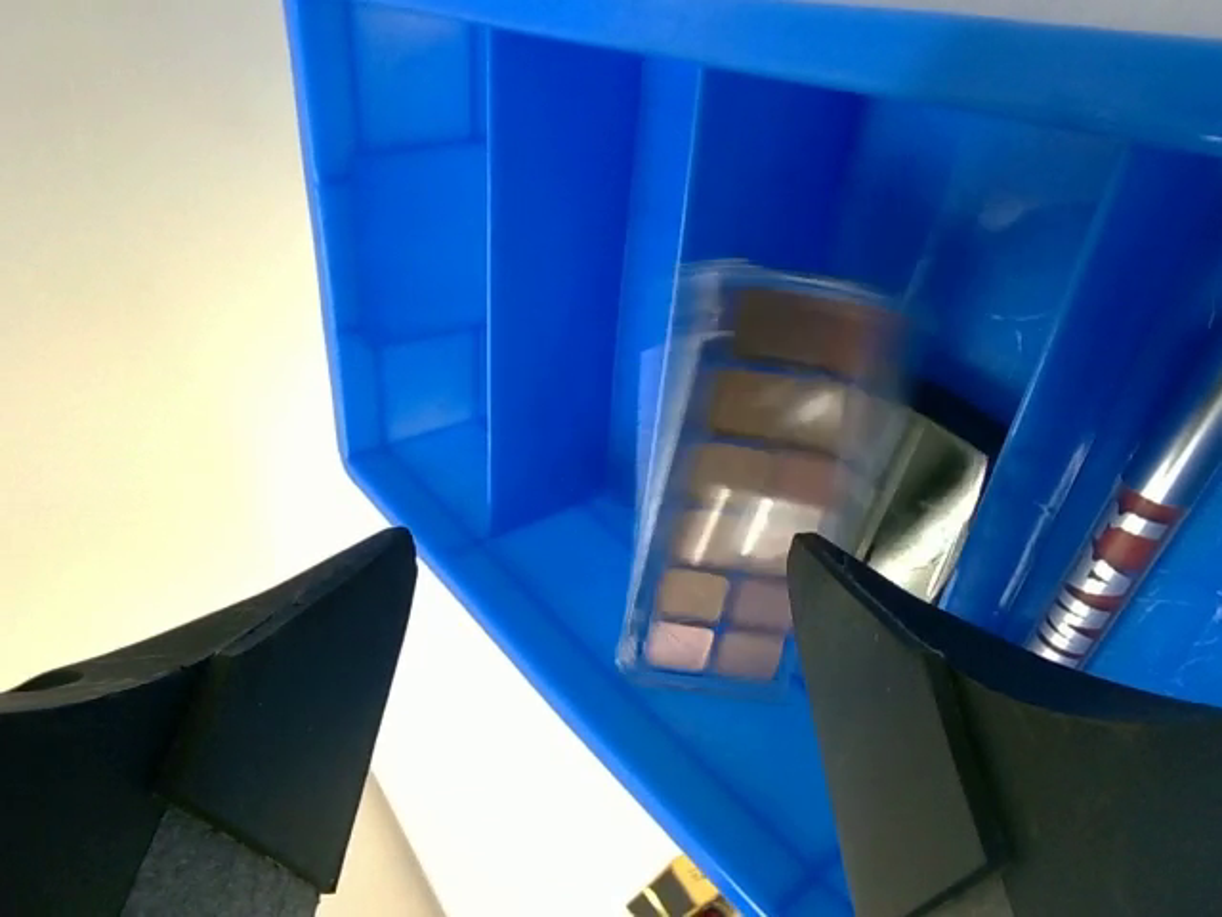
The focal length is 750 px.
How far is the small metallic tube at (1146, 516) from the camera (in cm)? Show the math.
Actual span ≈ 1.4 cm
Endpoints: (1113, 494), (1173, 534)
Span in pixels = sqrt((1173 - 1113)^2 + (534 - 494)^2) = 72 px
Depth = focal length * actual span / span in pixels = 750 * 1.4 / 72 = 14.6 cm
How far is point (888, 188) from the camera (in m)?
0.188
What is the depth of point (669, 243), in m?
0.253
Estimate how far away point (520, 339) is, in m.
0.259
